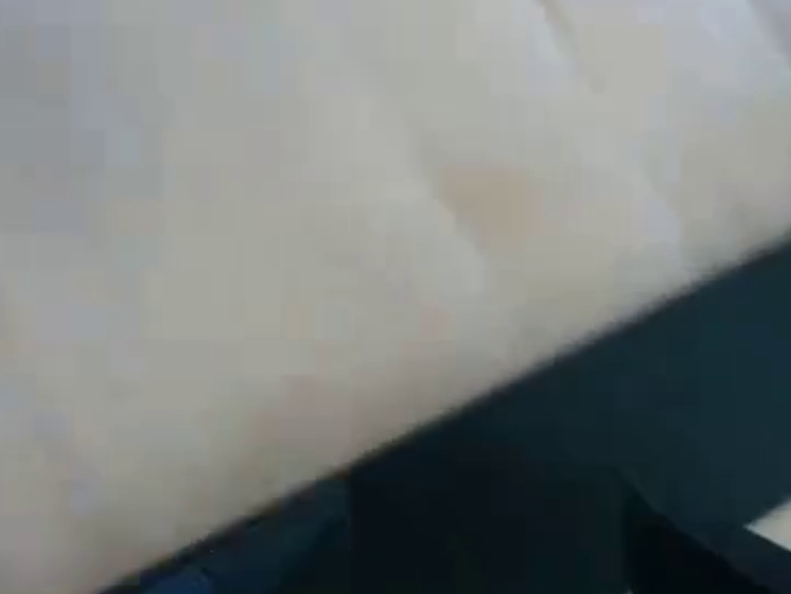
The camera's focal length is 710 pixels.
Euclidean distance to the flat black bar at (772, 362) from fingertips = 8.5 cm
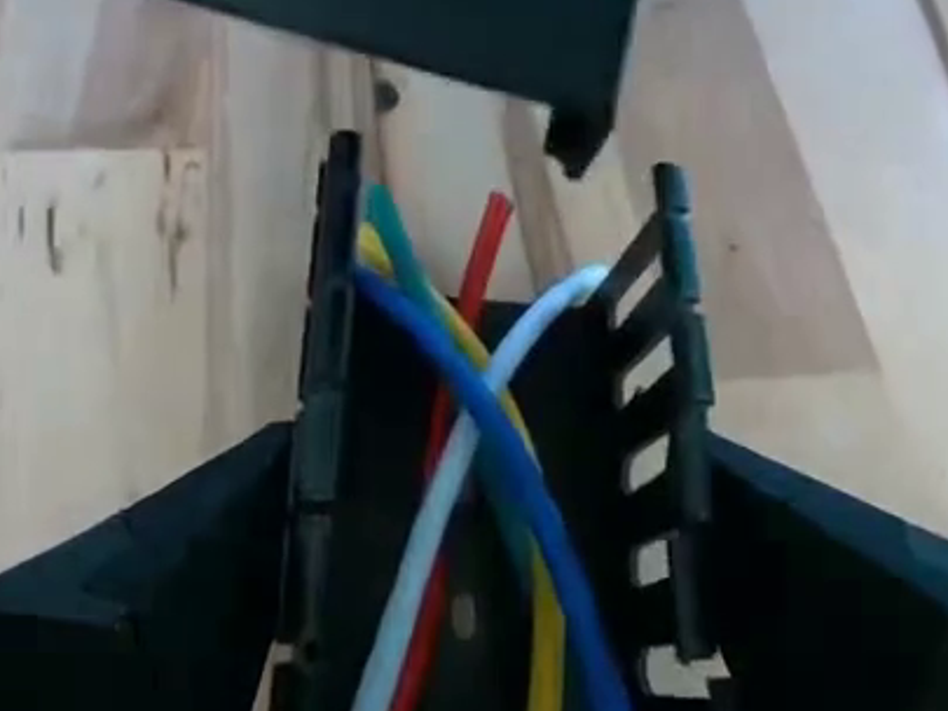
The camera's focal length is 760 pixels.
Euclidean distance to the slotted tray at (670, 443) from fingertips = 2.5 cm
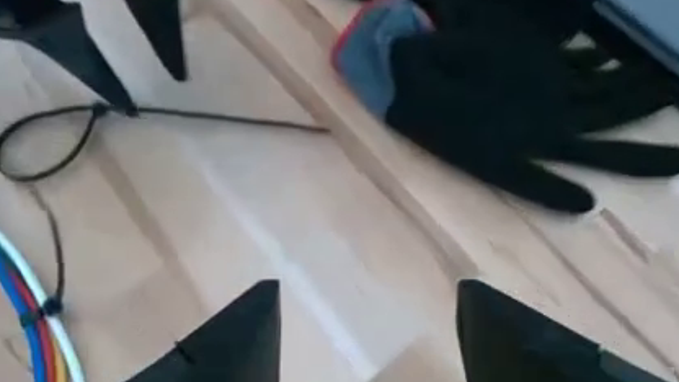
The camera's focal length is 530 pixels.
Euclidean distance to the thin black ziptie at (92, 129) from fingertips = 25.7 cm
